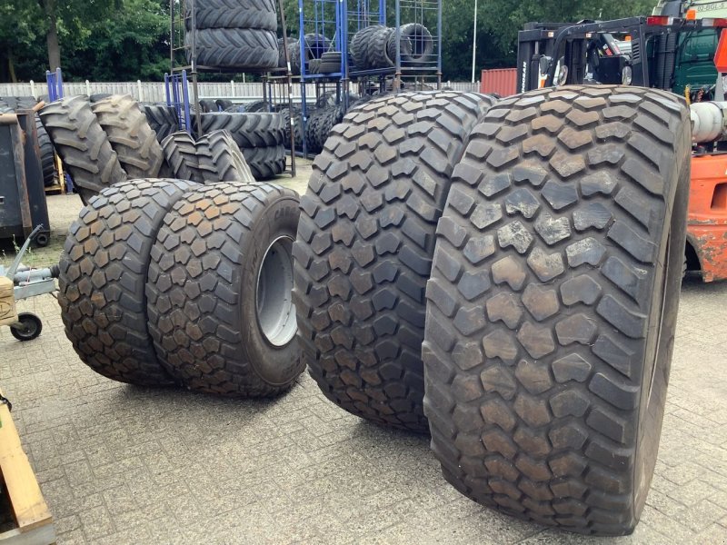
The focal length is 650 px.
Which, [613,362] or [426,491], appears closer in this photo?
[613,362]

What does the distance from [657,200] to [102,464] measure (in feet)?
8.73

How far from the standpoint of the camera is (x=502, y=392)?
2.03m

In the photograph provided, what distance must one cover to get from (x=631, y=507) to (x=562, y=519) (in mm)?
234

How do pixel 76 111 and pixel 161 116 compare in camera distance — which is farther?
pixel 161 116

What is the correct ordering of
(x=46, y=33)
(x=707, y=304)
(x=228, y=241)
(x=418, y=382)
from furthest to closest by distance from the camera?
(x=46, y=33)
(x=707, y=304)
(x=228, y=241)
(x=418, y=382)

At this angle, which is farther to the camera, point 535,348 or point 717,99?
point 717,99

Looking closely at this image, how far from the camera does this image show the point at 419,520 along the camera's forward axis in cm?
261

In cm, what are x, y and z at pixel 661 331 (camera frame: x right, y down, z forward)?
(137, 27, 297)

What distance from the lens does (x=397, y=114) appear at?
9.24ft

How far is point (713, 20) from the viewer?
8023mm

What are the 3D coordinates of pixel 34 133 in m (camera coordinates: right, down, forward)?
(-3.93, -1.67, 7.74)

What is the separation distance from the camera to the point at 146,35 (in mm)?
43094

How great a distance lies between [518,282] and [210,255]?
182cm

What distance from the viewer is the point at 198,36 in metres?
12.8

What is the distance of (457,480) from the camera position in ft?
7.54

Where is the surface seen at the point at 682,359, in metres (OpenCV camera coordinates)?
(2.13, 0.58, 4.33)

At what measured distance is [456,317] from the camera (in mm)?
2076

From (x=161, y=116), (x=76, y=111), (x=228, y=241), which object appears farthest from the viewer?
(x=161, y=116)

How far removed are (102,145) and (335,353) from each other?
5651 mm

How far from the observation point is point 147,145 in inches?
311

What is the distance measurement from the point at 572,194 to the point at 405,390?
3.63ft

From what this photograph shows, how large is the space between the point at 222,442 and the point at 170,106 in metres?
13.0
